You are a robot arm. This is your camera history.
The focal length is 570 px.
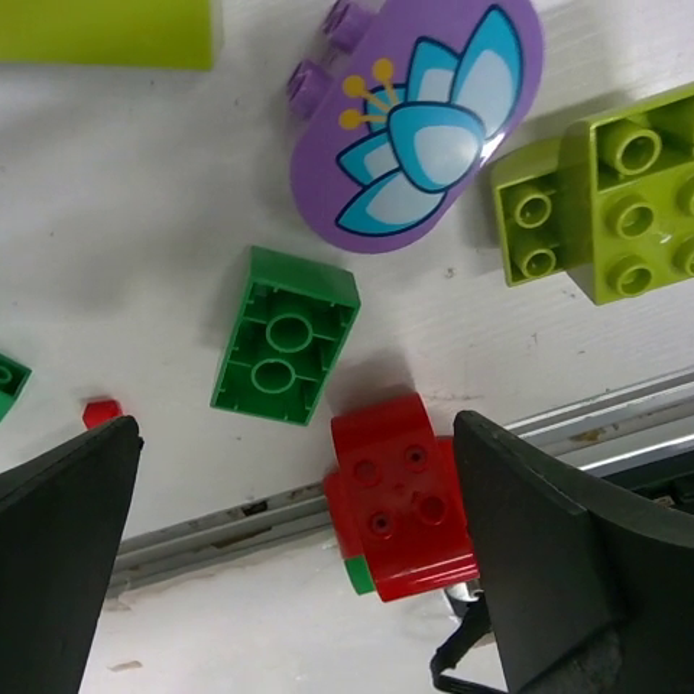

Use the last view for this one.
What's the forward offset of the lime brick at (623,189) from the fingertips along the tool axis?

2.7 cm

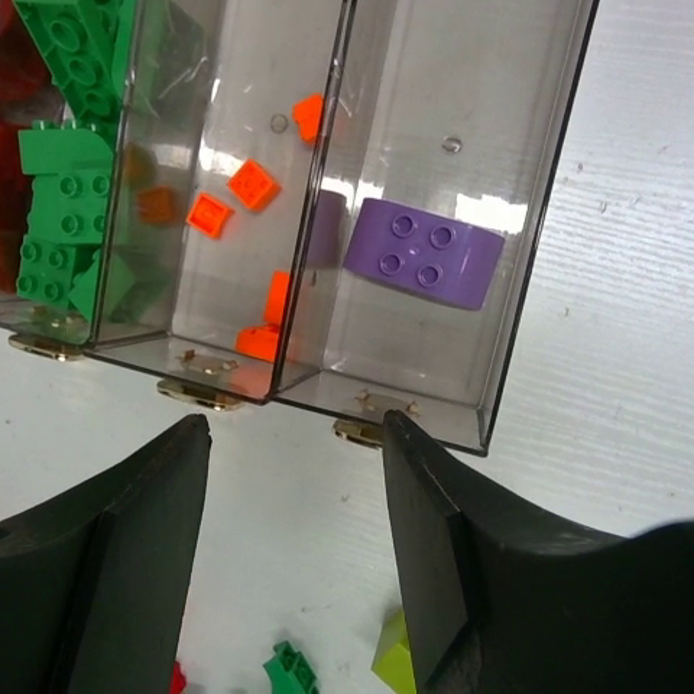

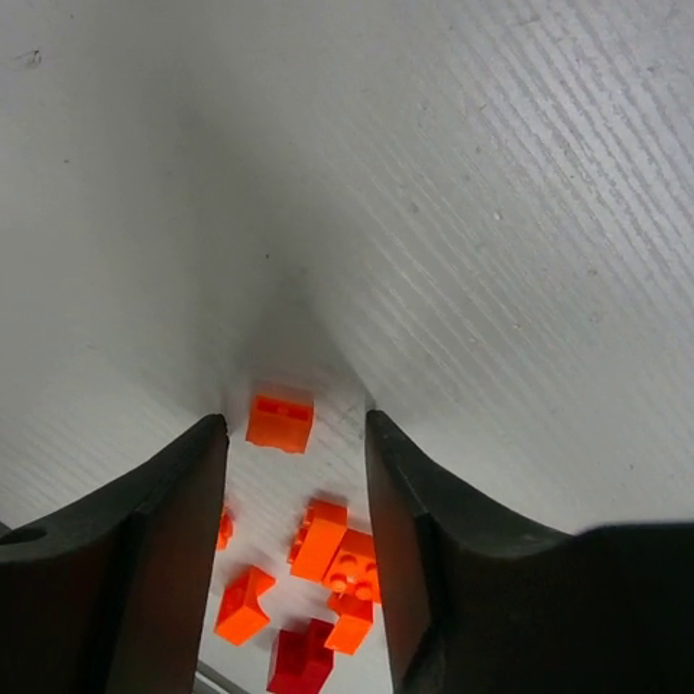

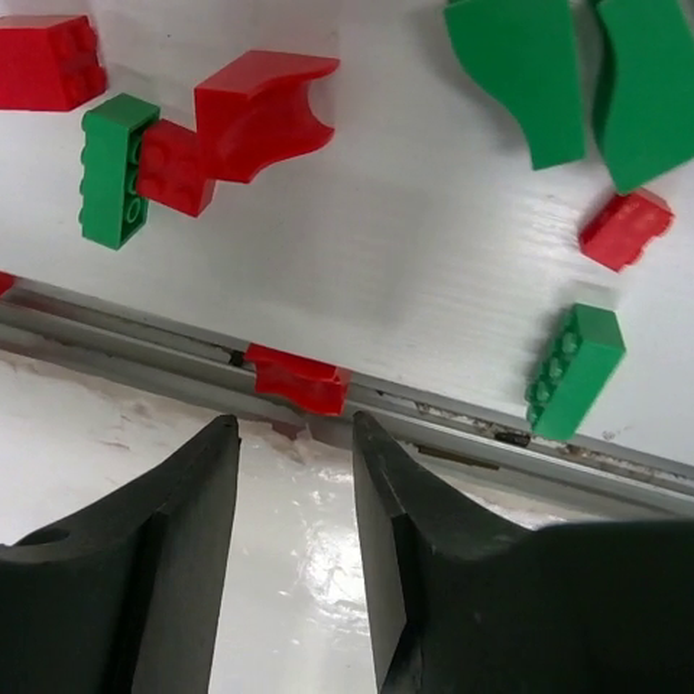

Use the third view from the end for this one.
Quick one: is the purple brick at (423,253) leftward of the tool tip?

no

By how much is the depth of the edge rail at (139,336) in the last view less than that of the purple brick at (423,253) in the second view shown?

3.0 cm

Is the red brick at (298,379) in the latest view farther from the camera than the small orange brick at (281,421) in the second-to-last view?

yes

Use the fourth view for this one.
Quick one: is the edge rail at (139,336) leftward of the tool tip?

yes

